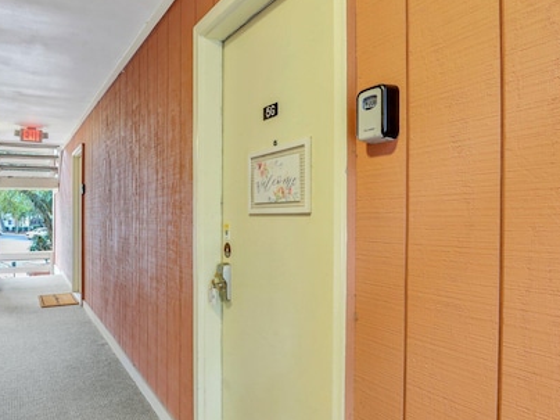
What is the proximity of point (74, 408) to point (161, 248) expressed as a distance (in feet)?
3.53

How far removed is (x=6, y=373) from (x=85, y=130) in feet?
9.87

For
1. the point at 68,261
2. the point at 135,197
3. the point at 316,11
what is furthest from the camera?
the point at 68,261

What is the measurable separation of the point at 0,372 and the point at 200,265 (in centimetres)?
209

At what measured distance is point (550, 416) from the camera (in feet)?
2.23

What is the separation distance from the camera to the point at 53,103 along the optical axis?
4.06 meters

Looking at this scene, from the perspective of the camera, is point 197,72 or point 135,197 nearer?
point 197,72

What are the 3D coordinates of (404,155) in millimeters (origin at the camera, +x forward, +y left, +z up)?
(889, -251, 113)

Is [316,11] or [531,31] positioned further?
[316,11]

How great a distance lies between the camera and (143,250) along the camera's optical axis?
99.8 inches

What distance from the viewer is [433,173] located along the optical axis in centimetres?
84

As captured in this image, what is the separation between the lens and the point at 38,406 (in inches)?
86.7

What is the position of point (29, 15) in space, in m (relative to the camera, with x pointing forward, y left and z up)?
(2.16, 1.44, 1.12)

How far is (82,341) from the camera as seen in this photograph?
136 inches

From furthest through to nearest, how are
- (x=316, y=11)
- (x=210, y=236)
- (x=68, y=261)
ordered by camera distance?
(x=68, y=261) → (x=210, y=236) → (x=316, y=11)

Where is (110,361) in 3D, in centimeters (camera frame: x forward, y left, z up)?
(303, 134, -118)

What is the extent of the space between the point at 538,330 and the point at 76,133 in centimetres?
576

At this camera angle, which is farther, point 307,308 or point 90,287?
point 90,287

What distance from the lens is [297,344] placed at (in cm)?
133

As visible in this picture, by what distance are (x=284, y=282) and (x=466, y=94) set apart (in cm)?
82

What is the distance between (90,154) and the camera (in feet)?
14.2

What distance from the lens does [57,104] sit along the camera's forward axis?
13.5 feet

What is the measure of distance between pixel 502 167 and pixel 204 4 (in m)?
1.48
